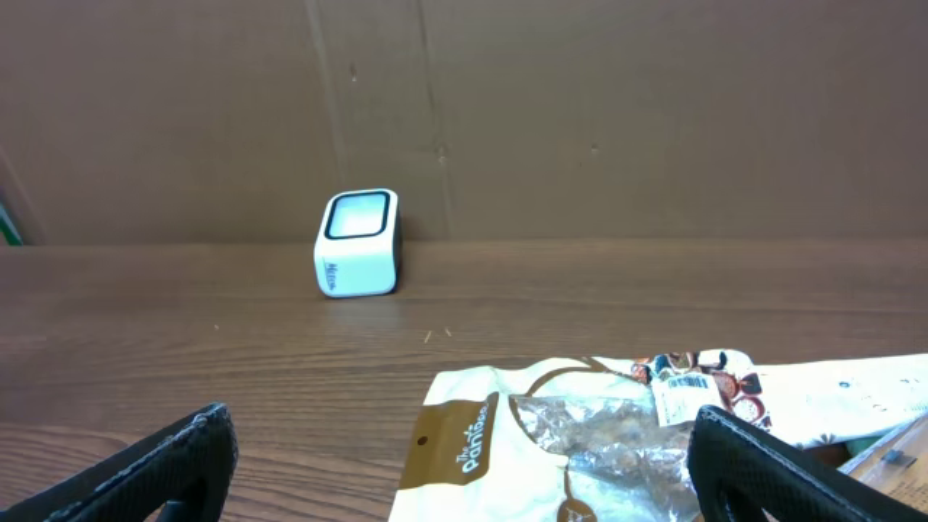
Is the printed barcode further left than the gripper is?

Nope.

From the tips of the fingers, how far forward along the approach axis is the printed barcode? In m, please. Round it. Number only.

0.17

